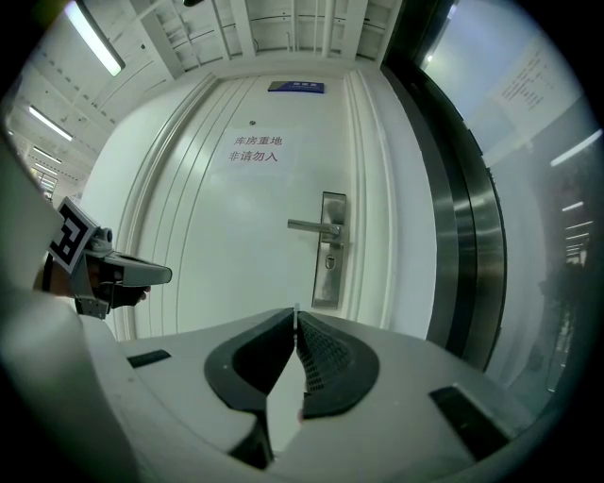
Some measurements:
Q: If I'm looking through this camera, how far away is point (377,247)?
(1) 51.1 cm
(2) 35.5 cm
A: (2) 35.5 cm
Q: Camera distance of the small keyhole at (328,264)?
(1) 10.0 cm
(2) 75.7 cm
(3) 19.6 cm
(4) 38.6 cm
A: (4) 38.6 cm
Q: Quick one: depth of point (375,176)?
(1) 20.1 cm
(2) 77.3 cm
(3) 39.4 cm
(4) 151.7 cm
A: (3) 39.4 cm
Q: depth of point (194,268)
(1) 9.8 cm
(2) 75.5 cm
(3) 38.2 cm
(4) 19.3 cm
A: (3) 38.2 cm
